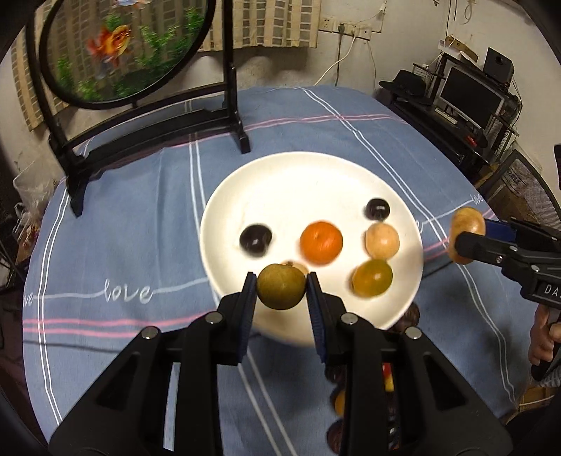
Question: Which is the more distant of the spot at (x=371, y=345) and the spot at (x=326, y=125)?
Answer: spot at (x=326, y=125)

Question: distance from camera to the spot at (x=357, y=222)? I need it in centimetres. Roughly is fine.
Answer: 27

Question: Between the spot at (x=355, y=318) and the spot at (x=264, y=248), which is further from where the shot was taken?
Answer: spot at (x=264, y=248)

Question: Estimate how far the spot at (x=264, y=248) lies from the spot at (x=397, y=119) in the physical scene. I need it in centimetres. Roughly is fine.
Answer: 51

Question: the camera and the spot at (x=397, y=119) less than 27cm apart? Reply YES or NO.
Answer: NO

Question: Estimate depth: the spot at (x=435, y=149). I need it in centimetres. Roughly is fine.
Answer: 40

